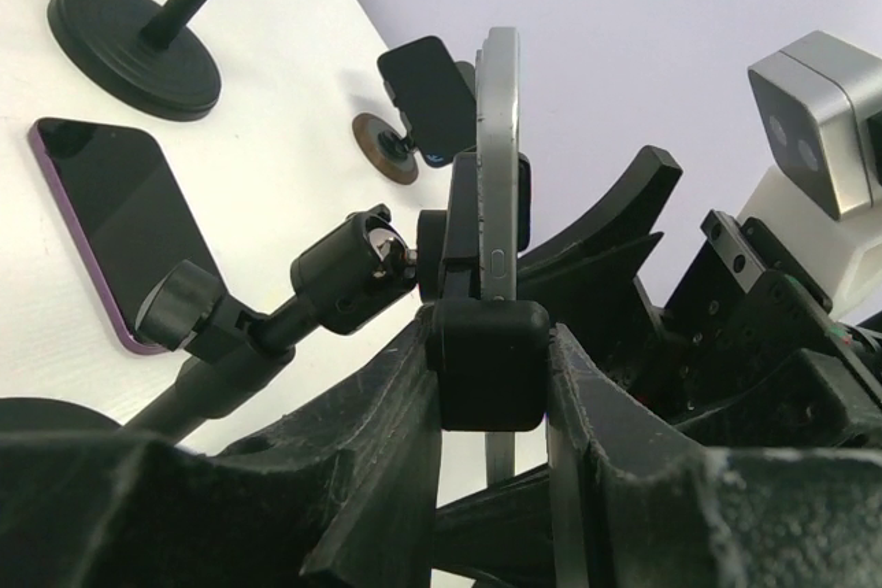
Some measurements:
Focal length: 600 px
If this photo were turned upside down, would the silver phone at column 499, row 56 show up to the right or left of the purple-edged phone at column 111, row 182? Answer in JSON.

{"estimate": "left"}

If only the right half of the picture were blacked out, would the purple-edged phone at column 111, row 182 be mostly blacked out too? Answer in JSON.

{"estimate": "no"}

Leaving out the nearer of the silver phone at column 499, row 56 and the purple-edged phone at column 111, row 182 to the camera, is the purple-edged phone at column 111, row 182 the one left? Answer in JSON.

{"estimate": "yes"}

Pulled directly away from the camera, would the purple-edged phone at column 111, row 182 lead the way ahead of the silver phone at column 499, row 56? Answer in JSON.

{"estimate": "yes"}

